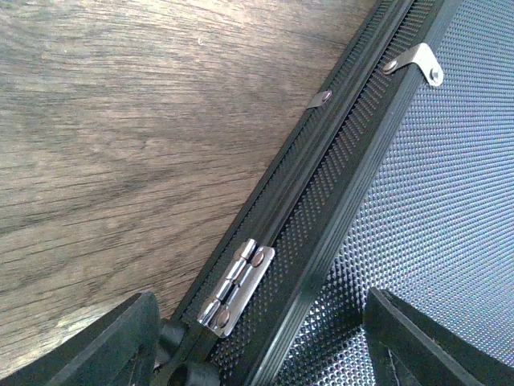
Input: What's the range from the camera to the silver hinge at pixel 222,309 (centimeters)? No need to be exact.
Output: 10 cm.
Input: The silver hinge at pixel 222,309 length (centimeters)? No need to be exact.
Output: 3 cm.
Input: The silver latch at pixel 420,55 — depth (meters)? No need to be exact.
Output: 0.11 m.
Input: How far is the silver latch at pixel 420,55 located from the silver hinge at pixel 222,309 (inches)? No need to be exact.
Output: 4 in.
